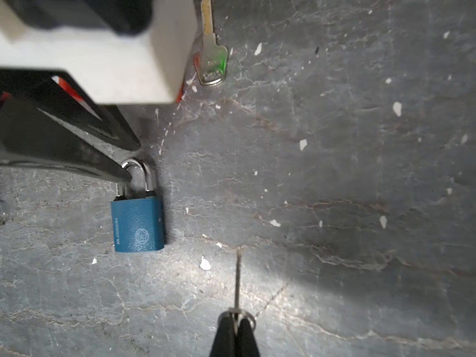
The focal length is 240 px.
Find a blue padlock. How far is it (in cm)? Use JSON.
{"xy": [138, 214], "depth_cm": 16.6}
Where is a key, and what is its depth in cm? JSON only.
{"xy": [210, 61], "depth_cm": 15.9}
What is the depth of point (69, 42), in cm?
5.3
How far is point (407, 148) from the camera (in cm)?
12.9
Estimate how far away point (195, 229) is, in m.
0.169
